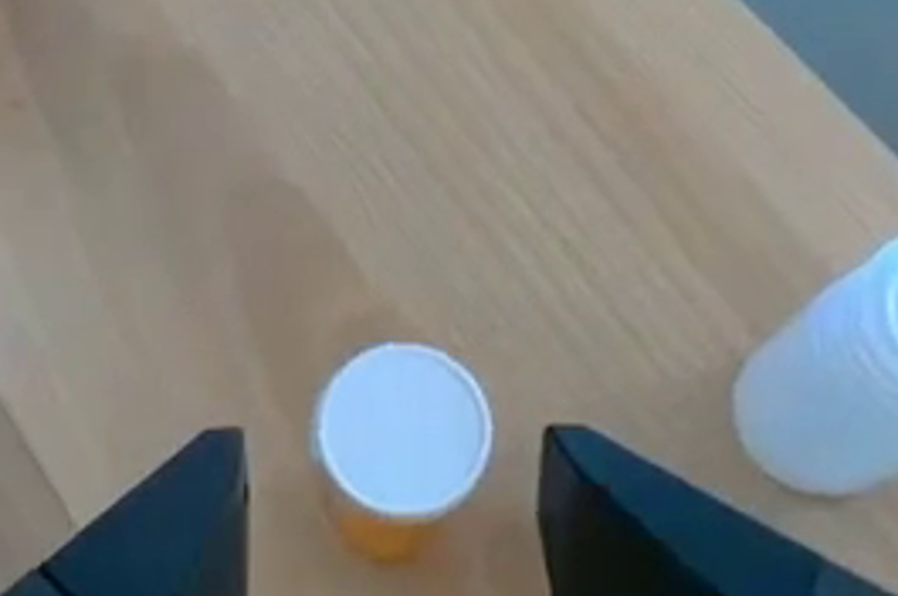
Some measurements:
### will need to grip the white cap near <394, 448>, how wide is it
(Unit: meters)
Around 0.026 m

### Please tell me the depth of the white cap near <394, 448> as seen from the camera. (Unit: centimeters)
Around 16.4 cm

